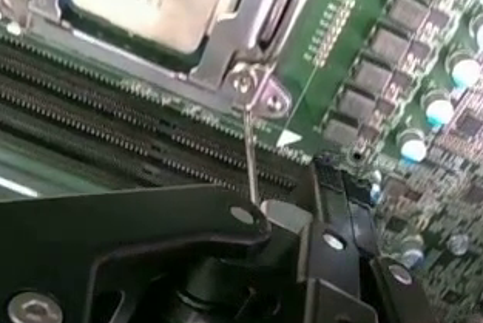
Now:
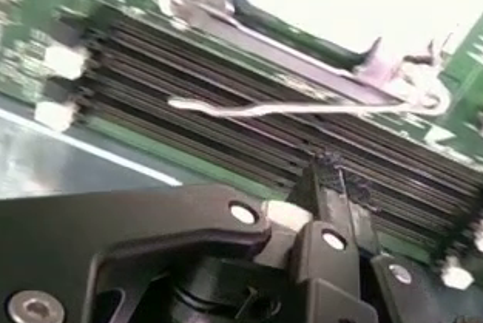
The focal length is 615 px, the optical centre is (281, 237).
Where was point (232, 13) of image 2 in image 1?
[61, 16]
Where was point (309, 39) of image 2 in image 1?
[143, 42]
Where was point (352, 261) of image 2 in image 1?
on the gripper
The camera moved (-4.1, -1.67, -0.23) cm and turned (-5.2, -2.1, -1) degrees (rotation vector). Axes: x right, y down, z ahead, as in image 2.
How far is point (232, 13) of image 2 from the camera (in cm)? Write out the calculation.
Same point in image 1: (61, 16)
Lens distortion: small
Corrected for the turn = (61, 16) rotated by (5.2, 2.1, 1) degrees = (83, -50)
Parallax in x = 83 - 232 = -149 px
Pixels from centre = 83 - 281 = -198 px
Depth = (focal length * move right - pixels from centre * move ahead) / parallax = (615 * (-4.1) - (-198) * (-0.23)) / (-149) = (-2521.5 - 45.54) / (-149) = -2567.04 / (-149) = 17.2 cm
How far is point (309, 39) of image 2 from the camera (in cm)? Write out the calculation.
Same point in image 1: (143, 42)
Lens distortion: small
Corrected for the turn = (143, 42) rotated by (5.2, 2.1, 1) degrees = (166, -22)
Parallax in x = 166 - 309 = -143 px
Pixels from centre = 166 - 281 = -115 px
Depth = (focal length * move right - pixels from centre * move ahead) / parallax = (615 * (-4.1) - (-115) * (-0.23)) / (-143) = (-2521.5 - 26.45) / (-143) = -2547.95 / (-143) = 17.8 cm
